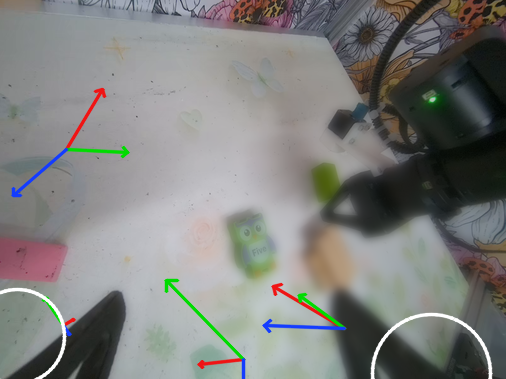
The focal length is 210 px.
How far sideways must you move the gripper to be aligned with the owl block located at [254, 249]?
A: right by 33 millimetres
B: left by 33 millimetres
A
